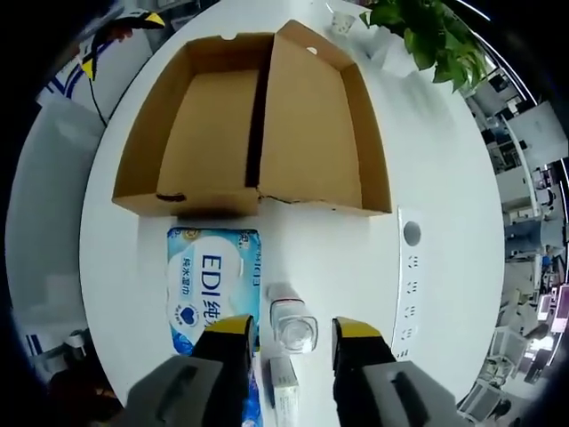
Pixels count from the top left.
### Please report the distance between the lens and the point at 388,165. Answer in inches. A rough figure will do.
About 11 inches from the camera.

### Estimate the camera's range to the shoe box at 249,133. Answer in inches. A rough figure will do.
I'd estimate 9 inches.

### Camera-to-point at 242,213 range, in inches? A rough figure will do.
About 8 inches from the camera.

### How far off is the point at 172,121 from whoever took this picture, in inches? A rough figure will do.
I'd say 8 inches.

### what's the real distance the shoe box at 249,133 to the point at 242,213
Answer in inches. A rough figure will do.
Best guess: 5 inches.

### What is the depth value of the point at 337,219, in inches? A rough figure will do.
About 10 inches.

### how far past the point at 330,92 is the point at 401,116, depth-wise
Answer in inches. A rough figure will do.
The point at 401,116 is 2 inches farther back.

